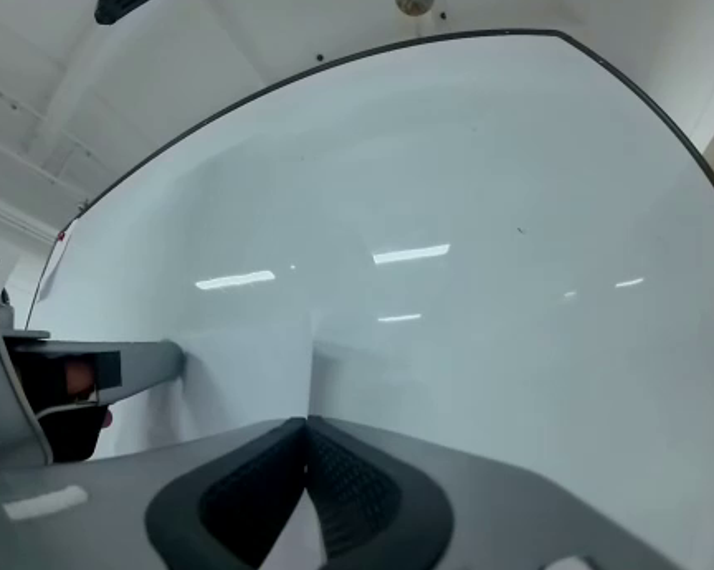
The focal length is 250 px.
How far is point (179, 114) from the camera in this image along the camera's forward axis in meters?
1.744

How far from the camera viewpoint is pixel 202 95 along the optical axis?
165.7 centimetres

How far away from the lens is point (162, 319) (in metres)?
0.171

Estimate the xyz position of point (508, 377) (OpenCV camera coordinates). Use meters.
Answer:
(0.076, 0.044, 0.114)

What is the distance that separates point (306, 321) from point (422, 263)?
0.075 meters

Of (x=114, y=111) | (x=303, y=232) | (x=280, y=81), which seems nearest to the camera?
(x=303, y=232)

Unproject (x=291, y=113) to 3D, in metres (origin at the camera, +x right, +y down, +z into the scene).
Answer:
(-0.066, -0.195, 0.244)

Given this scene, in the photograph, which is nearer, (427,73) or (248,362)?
(248,362)

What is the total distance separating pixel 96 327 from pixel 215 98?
2512 mm

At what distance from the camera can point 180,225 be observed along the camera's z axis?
0.213 metres

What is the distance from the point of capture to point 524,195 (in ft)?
0.485

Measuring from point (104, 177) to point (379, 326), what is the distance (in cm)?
382.5

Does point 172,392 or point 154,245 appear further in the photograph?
point 154,245

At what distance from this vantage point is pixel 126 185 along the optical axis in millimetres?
315

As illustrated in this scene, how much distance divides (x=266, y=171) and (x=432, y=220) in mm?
155

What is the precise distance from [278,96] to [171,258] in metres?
0.248

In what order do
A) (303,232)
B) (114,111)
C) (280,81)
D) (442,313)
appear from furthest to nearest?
(114,111)
(280,81)
(303,232)
(442,313)

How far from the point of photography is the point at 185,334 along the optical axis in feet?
0.525

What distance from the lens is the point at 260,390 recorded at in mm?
134

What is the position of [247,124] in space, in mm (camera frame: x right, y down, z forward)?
(-129, -203, 261)

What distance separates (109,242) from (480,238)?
44.3 cm

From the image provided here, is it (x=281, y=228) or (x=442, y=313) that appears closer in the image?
(x=442, y=313)

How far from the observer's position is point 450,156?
171 millimetres
